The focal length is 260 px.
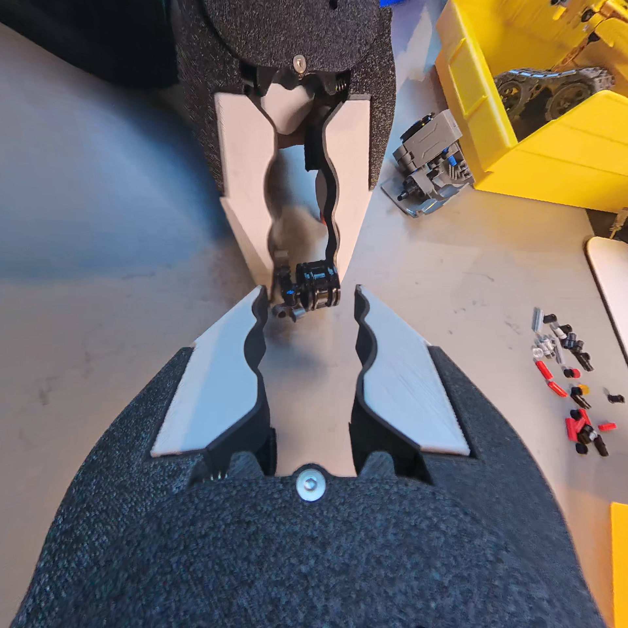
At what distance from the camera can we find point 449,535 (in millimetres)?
45

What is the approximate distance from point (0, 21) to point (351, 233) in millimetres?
273

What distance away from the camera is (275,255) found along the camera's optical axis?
6.46 inches

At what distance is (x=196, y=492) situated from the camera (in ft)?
0.164

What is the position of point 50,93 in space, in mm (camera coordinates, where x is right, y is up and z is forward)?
(-171, 143, 171)

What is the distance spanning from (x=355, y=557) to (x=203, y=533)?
0.026 meters

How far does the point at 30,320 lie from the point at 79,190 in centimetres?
8.2

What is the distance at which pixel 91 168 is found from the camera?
164 millimetres

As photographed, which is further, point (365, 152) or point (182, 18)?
point (365, 152)

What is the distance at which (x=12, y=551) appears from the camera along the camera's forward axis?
0.355 ft

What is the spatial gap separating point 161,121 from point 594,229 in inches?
18.13

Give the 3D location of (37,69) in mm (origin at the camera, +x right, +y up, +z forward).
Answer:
(-182, 161, 174)

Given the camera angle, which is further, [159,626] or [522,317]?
[522,317]

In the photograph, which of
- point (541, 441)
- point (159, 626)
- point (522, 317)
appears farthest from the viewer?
point (522, 317)

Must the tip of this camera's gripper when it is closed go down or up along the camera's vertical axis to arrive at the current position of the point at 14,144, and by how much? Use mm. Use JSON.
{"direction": "up", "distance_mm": 86}

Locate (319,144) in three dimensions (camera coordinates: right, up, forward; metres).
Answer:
(0.003, 0.086, 0.133)

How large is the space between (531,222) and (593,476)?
237 millimetres

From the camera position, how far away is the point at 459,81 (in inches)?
10.26

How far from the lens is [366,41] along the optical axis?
0.114 meters

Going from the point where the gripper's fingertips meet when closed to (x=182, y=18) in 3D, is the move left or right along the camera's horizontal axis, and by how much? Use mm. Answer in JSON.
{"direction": "left", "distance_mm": 50}

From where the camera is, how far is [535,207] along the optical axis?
29.1cm

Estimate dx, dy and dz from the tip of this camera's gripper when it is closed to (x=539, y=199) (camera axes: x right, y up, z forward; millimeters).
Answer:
(249, 112, 139)

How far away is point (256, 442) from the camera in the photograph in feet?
0.246

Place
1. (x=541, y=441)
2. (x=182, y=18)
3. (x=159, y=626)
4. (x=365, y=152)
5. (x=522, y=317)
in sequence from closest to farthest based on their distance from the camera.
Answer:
(x=159, y=626) → (x=182, y=18) → (x=365, y=152) → (x=541, y=441) → (x=522, y=317)

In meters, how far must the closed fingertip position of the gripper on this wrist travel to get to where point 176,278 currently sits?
0.084

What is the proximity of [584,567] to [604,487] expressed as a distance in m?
0.061
